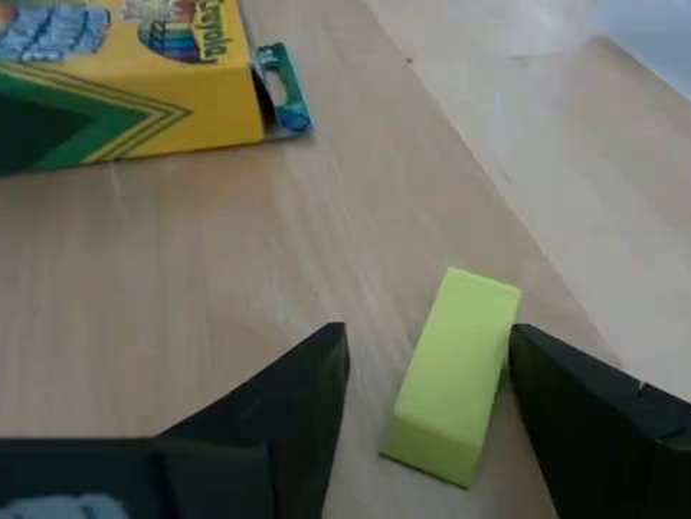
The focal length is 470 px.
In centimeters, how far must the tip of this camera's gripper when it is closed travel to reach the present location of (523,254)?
4.2

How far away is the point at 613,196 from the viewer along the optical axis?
0.470ft

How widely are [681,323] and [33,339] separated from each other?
15.8cm

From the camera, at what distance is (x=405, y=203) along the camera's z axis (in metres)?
0.139

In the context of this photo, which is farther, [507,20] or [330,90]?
[507,20]

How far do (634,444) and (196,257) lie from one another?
10.5 cm

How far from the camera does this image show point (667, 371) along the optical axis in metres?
0.105

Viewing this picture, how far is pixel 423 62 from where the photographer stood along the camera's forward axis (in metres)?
0.191

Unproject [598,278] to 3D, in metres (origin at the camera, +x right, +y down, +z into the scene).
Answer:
(0.069, 0.005, 0.122)

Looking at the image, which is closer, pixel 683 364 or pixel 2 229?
pixel 683 364

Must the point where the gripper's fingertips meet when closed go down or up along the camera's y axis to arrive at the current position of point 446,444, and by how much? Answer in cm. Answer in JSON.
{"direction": "down", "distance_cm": 1.8}

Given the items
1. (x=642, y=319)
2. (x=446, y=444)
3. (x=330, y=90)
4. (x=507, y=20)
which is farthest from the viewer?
(x=507, y=20)

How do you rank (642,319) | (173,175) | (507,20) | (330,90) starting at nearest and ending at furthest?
(642,319) < (173,175) < (330,90) < (507,20)

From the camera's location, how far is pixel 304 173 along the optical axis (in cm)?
14.7

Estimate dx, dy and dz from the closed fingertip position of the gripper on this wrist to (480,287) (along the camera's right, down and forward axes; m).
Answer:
(0.015, -0.012, 0.006)

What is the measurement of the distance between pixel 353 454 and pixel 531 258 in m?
0.072

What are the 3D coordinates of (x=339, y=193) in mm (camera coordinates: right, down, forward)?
(-2, -20, 141)

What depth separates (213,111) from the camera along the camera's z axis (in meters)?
0.144

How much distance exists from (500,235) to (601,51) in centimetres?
13.5

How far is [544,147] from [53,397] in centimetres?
15.7

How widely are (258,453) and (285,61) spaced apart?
0.163 metres

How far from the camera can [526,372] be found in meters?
0.093

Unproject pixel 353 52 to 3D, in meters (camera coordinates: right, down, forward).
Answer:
(0.004, -0.086, 0.194)

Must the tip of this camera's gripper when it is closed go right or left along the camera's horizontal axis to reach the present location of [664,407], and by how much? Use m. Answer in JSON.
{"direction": "right", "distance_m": 0.026}

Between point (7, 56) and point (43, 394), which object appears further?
point (7, 56)

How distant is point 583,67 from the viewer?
19.4cm

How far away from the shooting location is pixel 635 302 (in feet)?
0.386
